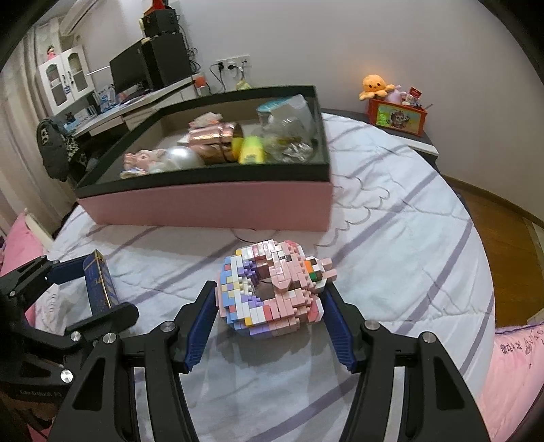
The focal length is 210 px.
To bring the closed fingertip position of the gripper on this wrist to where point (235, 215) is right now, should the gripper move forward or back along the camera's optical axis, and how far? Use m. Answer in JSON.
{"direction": "forward", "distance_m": 0.028}

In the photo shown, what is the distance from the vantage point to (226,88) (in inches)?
45.88

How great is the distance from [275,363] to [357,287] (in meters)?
0.07

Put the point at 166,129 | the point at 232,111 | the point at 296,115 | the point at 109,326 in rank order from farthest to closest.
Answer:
the point at 166,129 → the point at 232,111 → the point at 296,115 → the point at 109,326

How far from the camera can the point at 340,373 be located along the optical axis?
9.1 cm

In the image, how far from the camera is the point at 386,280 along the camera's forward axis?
0.398ft

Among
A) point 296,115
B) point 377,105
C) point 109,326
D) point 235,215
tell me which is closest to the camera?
point 109,326

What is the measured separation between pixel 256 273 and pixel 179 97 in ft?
4.39

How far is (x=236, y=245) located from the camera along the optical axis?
158mm

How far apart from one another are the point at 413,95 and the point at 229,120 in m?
1.20

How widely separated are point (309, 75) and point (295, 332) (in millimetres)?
1343

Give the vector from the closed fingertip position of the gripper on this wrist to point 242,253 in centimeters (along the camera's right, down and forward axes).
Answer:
(-1.5, -2.6, -1.6)

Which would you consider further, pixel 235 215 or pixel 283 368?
pixel 235 215

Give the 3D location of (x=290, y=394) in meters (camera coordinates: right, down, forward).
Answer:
(0.012, 0.087, 0.088)

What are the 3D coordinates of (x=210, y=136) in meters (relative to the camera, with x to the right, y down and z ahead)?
(-0.058, -0.098, 0.190)

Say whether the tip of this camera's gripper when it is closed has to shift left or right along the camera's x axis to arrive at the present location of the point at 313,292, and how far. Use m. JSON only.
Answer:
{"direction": "right", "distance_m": 0.022}

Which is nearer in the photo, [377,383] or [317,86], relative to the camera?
[377,383]

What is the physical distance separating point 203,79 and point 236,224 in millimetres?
1407

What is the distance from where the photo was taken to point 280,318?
8.8 centimetres

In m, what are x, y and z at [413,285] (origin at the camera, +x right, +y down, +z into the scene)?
(0.099, 0.035, 0.114)

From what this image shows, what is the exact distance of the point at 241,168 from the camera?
0.12m

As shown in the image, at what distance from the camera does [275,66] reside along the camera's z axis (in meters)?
0.99

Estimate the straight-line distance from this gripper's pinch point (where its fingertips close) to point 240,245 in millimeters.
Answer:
45

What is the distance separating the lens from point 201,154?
0.646 ft

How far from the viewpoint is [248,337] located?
0.11 metres

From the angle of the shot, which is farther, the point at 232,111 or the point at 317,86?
the point at 317,86

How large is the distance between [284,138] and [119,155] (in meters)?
0.23
